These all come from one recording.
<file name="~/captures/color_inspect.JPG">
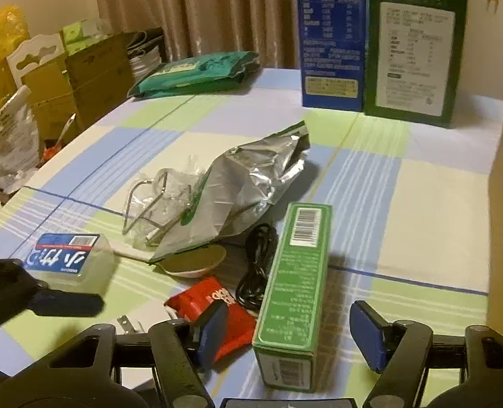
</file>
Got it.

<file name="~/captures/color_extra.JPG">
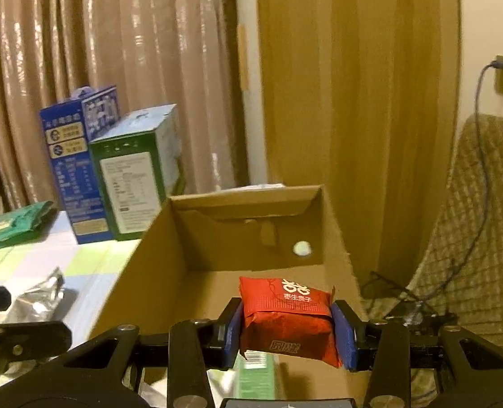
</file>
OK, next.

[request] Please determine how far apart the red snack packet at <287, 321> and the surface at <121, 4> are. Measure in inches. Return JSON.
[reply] {"result_in": 63.2}
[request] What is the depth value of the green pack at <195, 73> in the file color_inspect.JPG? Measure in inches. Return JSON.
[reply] {"result_in": 21.4}
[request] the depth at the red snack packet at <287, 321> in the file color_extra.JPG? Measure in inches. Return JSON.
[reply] {"result_in": 4.7}
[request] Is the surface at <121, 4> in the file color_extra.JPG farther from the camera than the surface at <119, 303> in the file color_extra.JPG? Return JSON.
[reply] {"result": true}
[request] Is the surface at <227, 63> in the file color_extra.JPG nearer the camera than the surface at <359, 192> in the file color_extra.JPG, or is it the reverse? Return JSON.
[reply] {"result": "surface at <359, 192> in the file color_extra.JPG"}
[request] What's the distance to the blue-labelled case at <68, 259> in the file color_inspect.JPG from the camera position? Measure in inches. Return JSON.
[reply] {"result_in": 9.7}
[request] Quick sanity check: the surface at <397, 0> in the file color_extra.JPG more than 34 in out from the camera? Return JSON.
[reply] {"result": false}
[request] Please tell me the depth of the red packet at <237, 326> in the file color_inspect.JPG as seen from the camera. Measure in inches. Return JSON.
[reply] {"result_in": 8.2}
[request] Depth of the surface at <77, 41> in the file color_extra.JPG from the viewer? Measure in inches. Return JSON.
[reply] {"result_in": 49.8}
